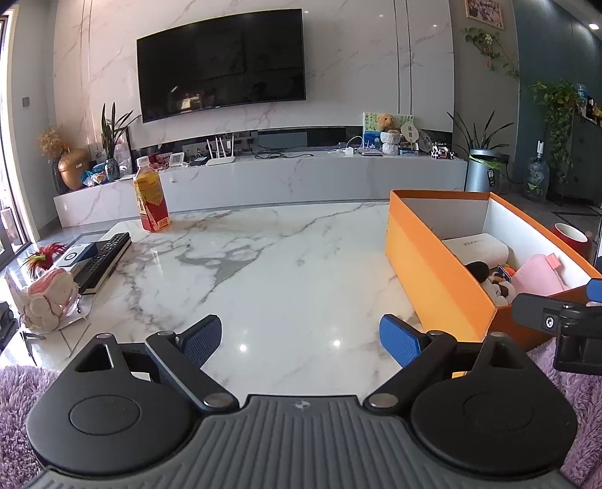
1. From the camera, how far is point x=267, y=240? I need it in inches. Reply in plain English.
From the look of it, point x=267, y=240 is 21 inches from the camera.
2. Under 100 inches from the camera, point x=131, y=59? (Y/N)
Y
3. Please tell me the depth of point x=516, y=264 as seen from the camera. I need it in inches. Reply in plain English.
The picture puts point x=516, y=264 at a depth of 14 inches.
